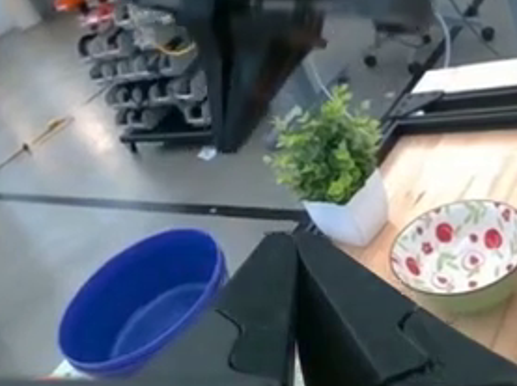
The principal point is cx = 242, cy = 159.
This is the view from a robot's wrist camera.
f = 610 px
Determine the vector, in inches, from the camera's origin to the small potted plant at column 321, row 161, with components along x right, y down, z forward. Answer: (3.2, 0.1, 24.3)
